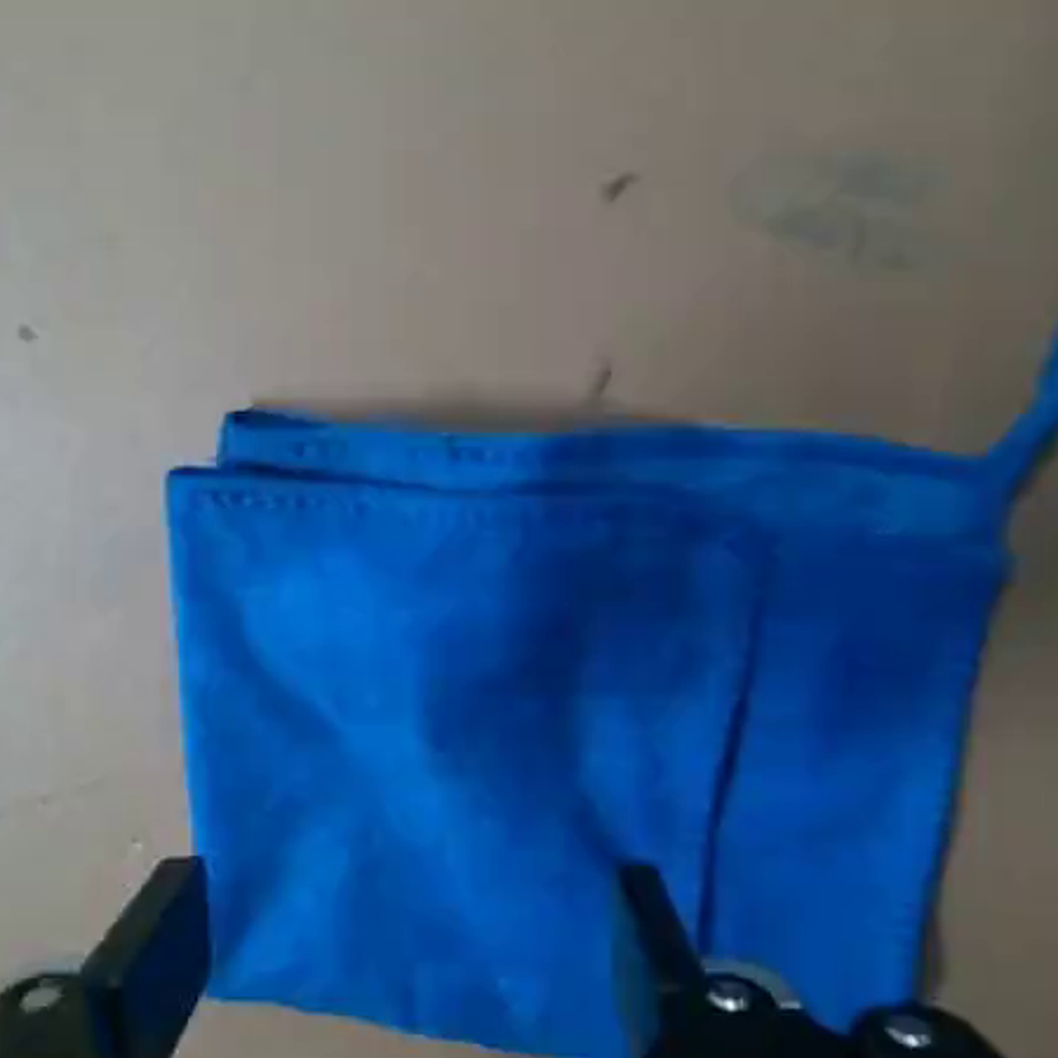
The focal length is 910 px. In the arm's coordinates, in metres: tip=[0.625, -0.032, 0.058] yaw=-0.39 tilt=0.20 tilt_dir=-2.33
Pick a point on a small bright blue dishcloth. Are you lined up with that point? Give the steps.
Small bright blue dishcloth: at (494, 668)
Spot straight below the gripper: (437, 770)
Gap right in the picture ≈ 0.012 m
Gap up in the picture ≈ 0.024 m
Picture right, in the arm's axes = (cos(yaw), sin(yaw)) = (cos(-0.39), sin(-0.39)) = (0.925, -0.380)
Picture up, in the arm's axes = (-sin(yaw), cos(yaw)) = (0.380, 0.925)
Move = gap right * picture right + gap up * picture up = 0.012 * (0.925, -0.380) + 0.024 * (0.380, 0.925) = (0.020, 0.018) m
Goal = tip + move = (0.625, -0.032) + (0.020, 0.018) = (0.645, -0.014) m
Length of the move = sqrt(0.020^2 + 0.018^2) = 0.027 m
Lined up (within 0.02 m)? 0.027 >= 0.02, so no
